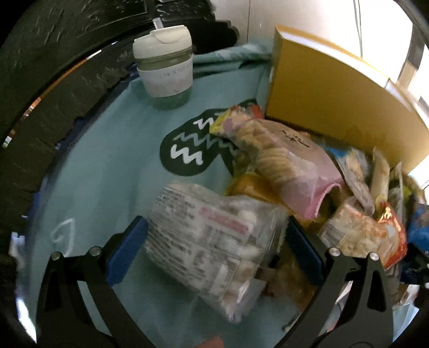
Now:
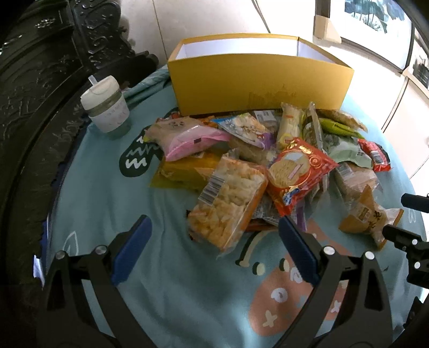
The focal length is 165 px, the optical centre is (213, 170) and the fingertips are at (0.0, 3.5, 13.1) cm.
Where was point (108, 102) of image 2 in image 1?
[171, 58]
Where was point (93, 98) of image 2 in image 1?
[153, 45]
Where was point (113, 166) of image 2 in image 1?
[150, 146]
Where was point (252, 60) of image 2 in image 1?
[377, 95]
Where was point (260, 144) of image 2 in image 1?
[372, 206]
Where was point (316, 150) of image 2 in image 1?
[402, 228]
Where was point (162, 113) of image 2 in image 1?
[237, 100]
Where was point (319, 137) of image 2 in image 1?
[403, 211]
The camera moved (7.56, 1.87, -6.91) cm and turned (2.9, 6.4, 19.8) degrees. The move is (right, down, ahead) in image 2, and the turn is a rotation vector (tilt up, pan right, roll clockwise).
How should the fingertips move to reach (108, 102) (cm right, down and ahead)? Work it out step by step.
In image 1: (171, 58)
Lens distortion: too large to triangulate
Depth ≈ 22.8 cm
Right of the camera ≈ -18.5 cm
Down from the camera ≈ -11.9 cm
Offset = (right, down, depth) - fingertips = (-18.5, -11.9, 22.8) - (0.0, 3.5, 13.1) = (-18.5, -15.4, 9.7) cm
Between the fingers? no
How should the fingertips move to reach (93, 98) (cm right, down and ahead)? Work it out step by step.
In image 1: (153, 45)
Lens distortion: too large to triangulate
Depth ≈ 20.6 cm
Right of the camera ≈ -20.5 cm
Down from the camera ≈ -12.3 cm
Offset = (right, down, depth) - fingertips = (-20.5, -12.3, 20.6) - (0.0, 3.5, 13.1) = (-20.5, -15.8, 7.5) cm
Between the fingers? no
